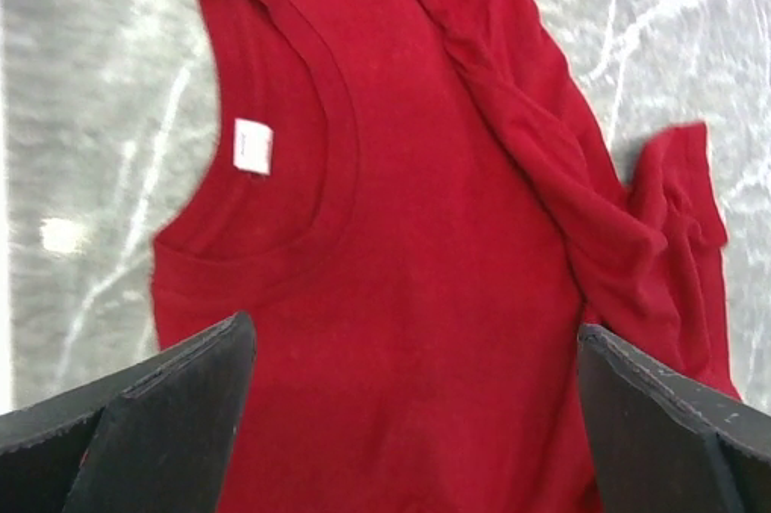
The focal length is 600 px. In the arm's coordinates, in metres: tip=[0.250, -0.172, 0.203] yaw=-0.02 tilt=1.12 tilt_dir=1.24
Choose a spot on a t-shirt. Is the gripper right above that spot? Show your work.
T-shirt: pixel (409, 245)
Where the gripper would land: (231, 341)
Offset right in the picture ≈ 0.101 m
Offset up in the picture ≈ 0.060 m
Picture right, in the arm's axes = (cos(yaw), sin(yaw)) = (cos(-0.02), sin(-0.02)) = (1.000, -0.020)
Picture up, in the arm's axes = (-sin(yaw), cos(yaw)) = (0.020, 1.000)
Move = offset right · picture right + offset up · picture up = 0.101 · (1.000, -0.020) + 0.060 · (0.020, 1.000) = (0.102, 0.058) m
Goal = tip + move = (0.250, -0.172) + (0.102, 0.058) = (0.352, -0.114) m
Length of the move = √(0.102² + 0.058²) = 0.117 m
Lined up (within 0.02 m)? 0.117 ≥ 0.02, so no
